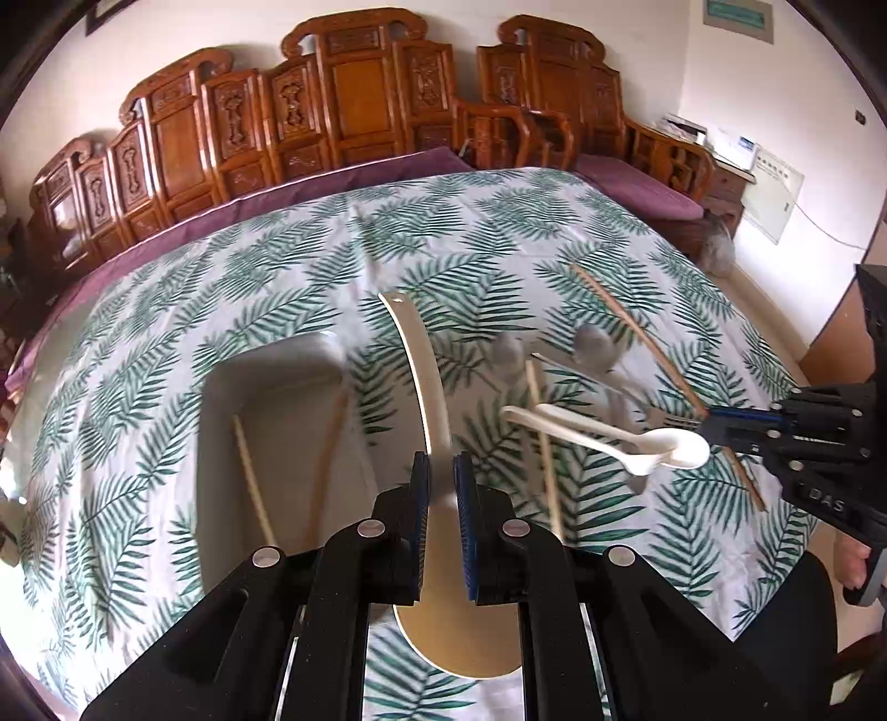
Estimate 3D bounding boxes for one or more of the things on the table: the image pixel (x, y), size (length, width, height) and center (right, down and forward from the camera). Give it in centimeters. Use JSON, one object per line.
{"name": "metal spoon", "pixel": [595, 351], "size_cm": [4.8, 4.0, 1.9], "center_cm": [14.2, -1.0, 29.5]}

